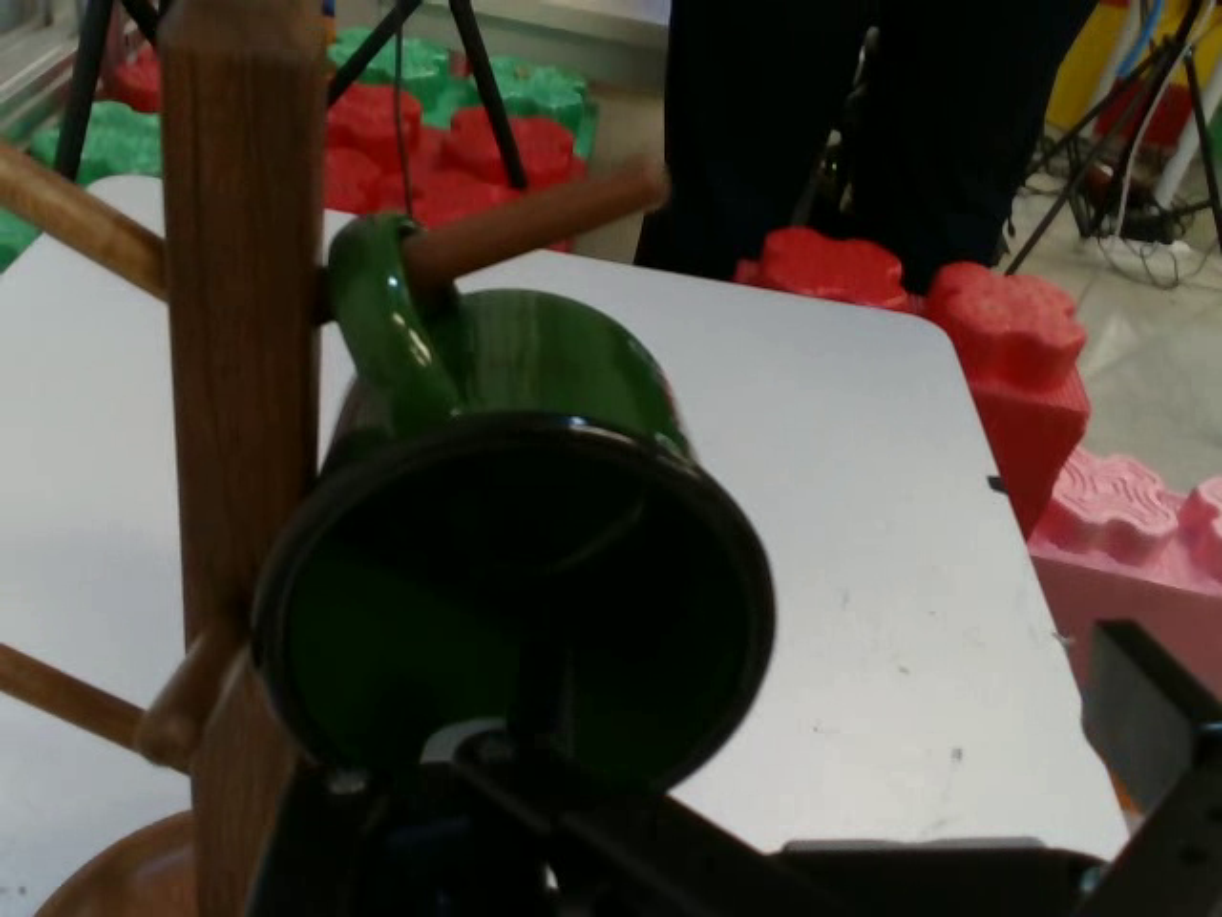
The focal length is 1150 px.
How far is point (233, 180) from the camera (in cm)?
17.6
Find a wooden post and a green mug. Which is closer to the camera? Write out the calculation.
Wooden post: pixel (243, 90), depth ≈ 16.8 cm
Green mug: pixel (510, 533), depth ≈ 27.4 cm
Compare the depths: 16.8 < 27.4
Closer: wooden post
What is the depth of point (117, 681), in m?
0.469
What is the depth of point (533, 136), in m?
1.117
